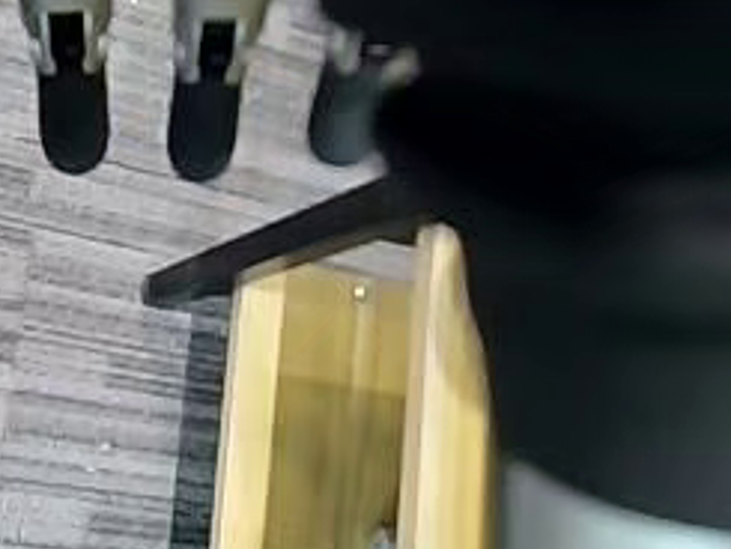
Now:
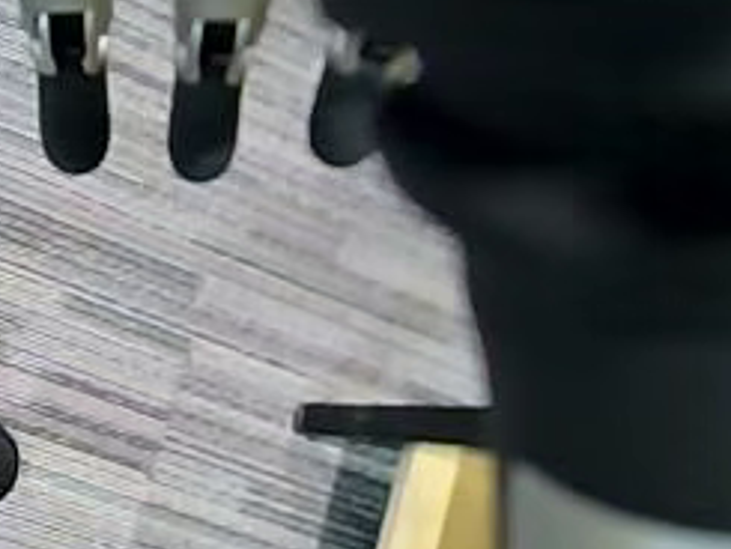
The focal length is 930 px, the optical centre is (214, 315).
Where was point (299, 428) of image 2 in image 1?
[147, 298]
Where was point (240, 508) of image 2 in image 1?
[105, 382]
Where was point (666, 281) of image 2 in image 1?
on the gripper
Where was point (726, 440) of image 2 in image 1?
on the gripper
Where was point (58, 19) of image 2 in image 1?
on the gripper
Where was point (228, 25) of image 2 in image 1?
on the gripper
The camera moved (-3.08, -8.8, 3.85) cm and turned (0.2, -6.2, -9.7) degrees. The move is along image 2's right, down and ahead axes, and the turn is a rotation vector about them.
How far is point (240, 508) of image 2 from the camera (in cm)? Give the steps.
Same point in image 1: (105, 382)
Lens distortion: small
Without the rotation = (105, 382) rotated by (-0.2, 6.2, 9.7) degrees = (196, 374)
Disparity in y = 374 - 508 = -134 px
Pixels from centre = 374 - 315 = 59 px
Depth = (focal length * move down - pixels from centre * move ahead) / disparity = (930 * (-8.8) - 59 * 3.85) / (-134) = (-8184 - 227.15) / (-134) = -8411.15 / (-134) = 62.8 cm
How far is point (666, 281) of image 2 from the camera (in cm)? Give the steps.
Same point in image 1: it moves with the camera, so can't triangulate
Depth ~ 5.0 cm
